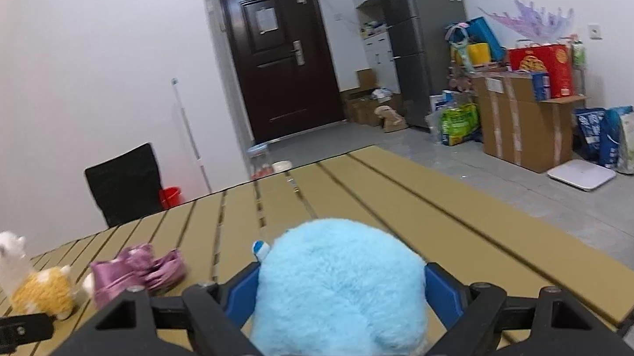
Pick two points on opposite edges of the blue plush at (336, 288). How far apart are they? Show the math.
Real size ≈ 6.4 cm
Opposite edges: (256, 293), (425, 284)
Size in pixels = sqrt((425 - 256)^2 + (293 - 284)^2) = 169 px
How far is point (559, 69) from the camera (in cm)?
129.5
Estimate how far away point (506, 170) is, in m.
1.60
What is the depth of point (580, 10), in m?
1.33
